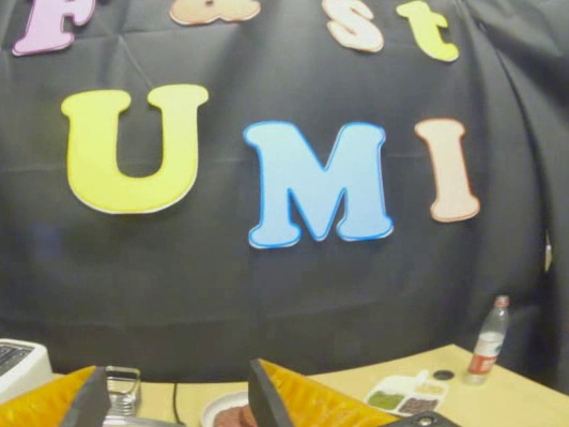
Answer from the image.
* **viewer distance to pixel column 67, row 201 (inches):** 25.2
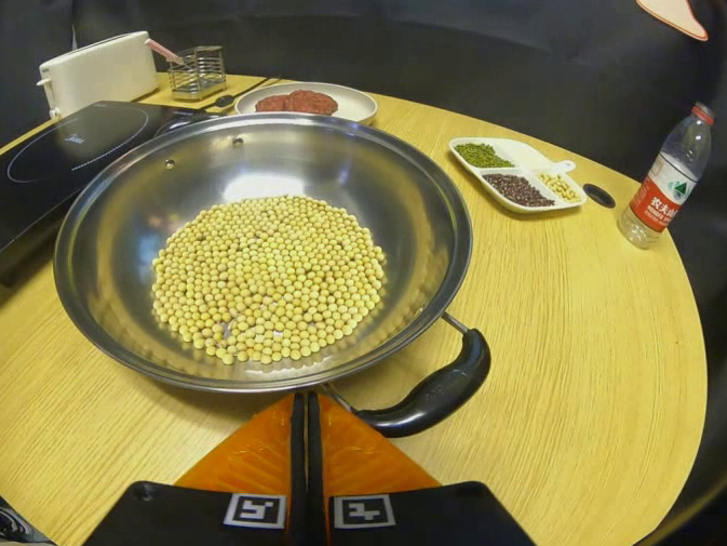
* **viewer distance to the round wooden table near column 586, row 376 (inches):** 8.7
